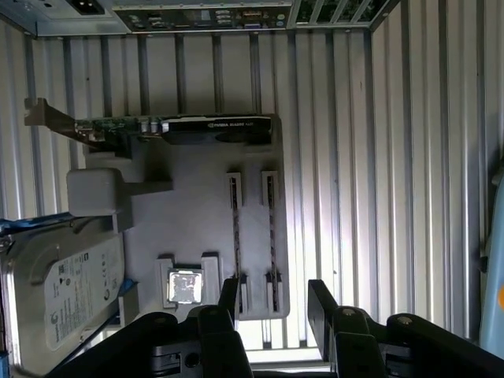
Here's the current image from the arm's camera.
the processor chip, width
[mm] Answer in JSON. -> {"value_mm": 35}
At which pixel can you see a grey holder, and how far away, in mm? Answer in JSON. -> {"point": [196, 205], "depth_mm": 324}
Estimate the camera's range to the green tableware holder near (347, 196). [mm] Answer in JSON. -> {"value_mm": null}
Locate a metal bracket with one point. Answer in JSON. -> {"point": [52, 118]}
